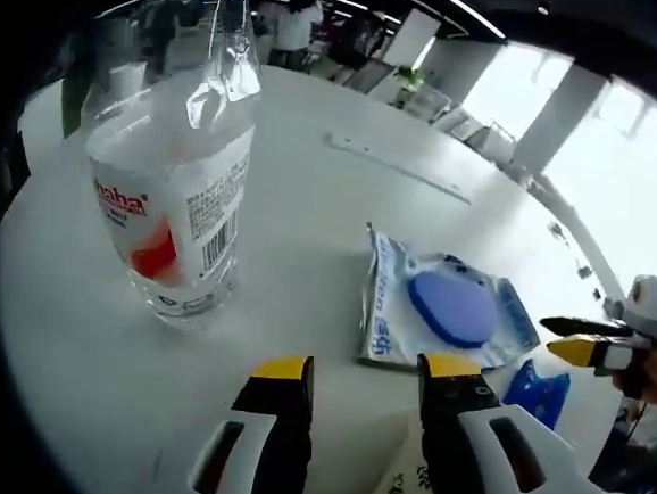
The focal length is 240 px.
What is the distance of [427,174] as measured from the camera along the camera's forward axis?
0.40m

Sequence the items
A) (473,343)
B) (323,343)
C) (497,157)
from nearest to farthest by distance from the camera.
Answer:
1. (323,343)
2. (473,343)
3. (497,157)

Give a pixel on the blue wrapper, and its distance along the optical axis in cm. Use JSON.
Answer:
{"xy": [537, 389], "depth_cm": 13.6}

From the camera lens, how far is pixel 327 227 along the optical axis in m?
0.22

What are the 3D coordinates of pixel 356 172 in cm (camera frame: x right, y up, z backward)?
(3.5, 9.9, -30.8)

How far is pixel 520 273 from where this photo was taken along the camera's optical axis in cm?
30.5

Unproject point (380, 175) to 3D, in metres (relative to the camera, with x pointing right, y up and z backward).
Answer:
(0.072, 0.101, -0.327)

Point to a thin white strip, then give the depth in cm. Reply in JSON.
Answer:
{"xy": [398, 167], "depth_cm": 37.1}

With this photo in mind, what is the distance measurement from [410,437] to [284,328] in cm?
11.1

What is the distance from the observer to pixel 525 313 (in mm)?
198

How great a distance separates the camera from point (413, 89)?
8.161ft

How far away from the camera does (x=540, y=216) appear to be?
2.414ft

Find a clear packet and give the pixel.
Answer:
(449, 309)

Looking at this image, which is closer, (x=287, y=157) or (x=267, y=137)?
(x=287, y=157)

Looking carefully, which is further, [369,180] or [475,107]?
[475,107]

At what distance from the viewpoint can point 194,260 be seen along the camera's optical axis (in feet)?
0.23

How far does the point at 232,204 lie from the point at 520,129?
3524 mm

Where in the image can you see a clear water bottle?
[167, 190]

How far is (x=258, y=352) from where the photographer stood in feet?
0.42

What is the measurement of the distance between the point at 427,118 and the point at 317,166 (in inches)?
118.98

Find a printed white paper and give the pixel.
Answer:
[398,479]

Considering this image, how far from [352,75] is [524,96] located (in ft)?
8.84

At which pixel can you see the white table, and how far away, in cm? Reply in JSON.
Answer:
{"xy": [313, 202], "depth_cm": 23.7}
